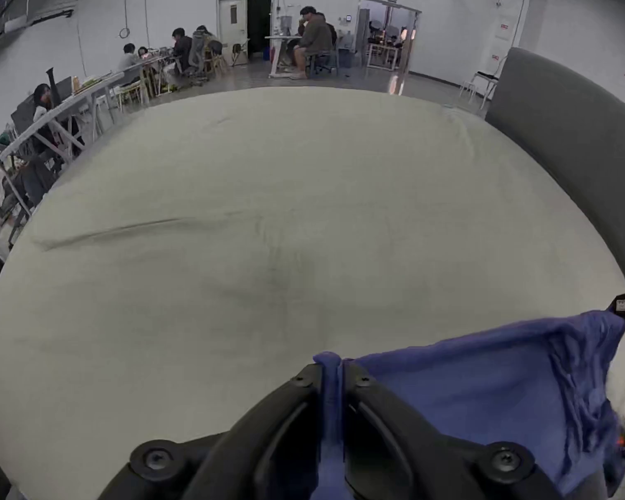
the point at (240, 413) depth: 19 centimetres
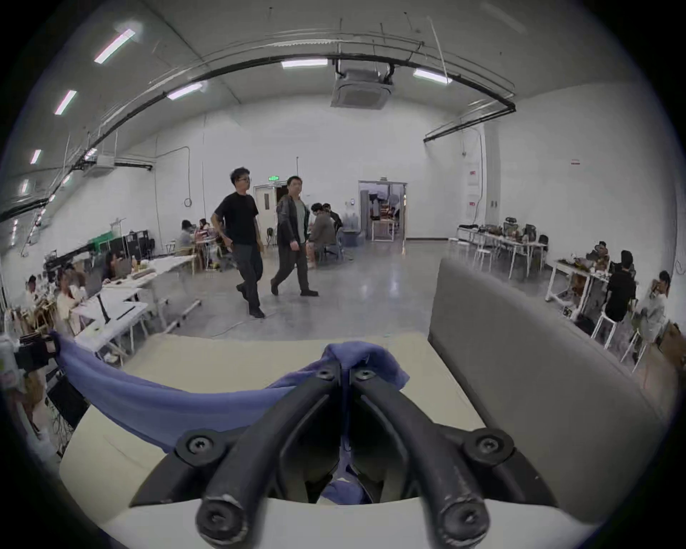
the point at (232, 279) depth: 366 centimetres
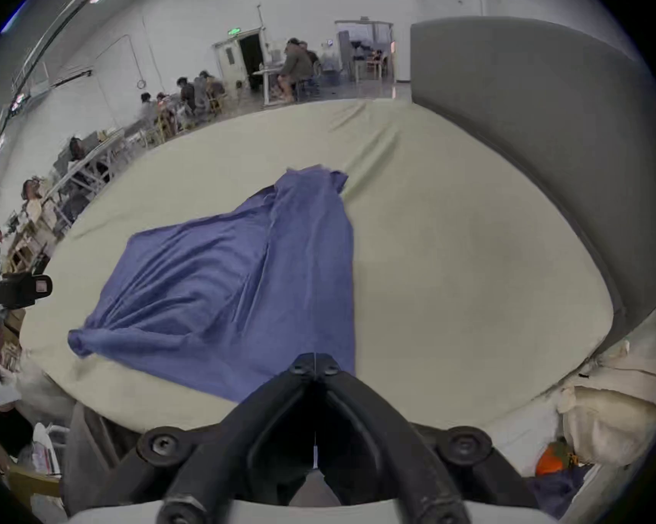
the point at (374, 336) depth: 24 centimetres
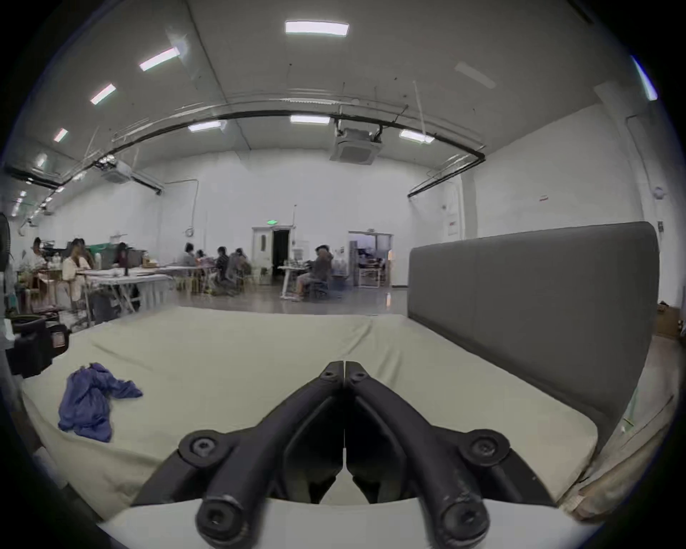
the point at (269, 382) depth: 54 centimetres
